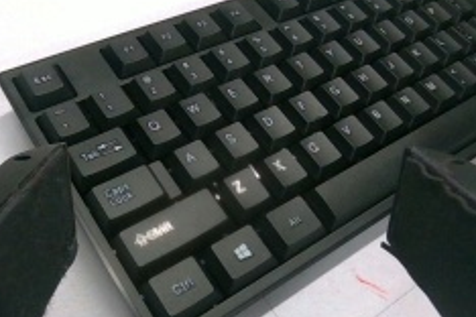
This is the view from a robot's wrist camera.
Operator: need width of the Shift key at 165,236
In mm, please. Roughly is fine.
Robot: ~17 mm
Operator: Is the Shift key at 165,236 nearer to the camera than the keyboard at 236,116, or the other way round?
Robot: the Shift key
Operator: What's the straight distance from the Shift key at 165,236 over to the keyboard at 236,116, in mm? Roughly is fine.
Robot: ~62 mm
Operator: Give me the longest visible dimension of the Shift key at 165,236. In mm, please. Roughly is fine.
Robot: ~38 mm
